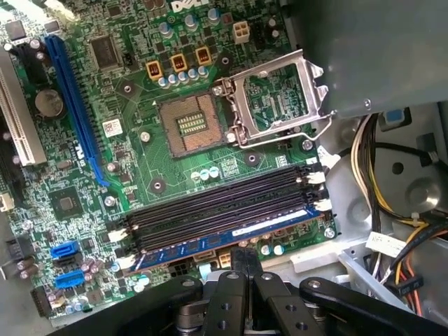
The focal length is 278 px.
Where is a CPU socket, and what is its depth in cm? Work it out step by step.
Position in the image: (189, 126)
Opposite edges: (184, 96), (199, 151)
Span in the image = √((199 - 184)² + (151 - 96)²) = 57 px
Physical span ≈ 4.2 cm
Depth = focal length · physical span / span in the image = 278 · 4.2 / 57 = 20.5 cm
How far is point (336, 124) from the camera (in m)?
0.22
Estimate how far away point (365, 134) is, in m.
0.20
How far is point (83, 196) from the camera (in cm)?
21.3
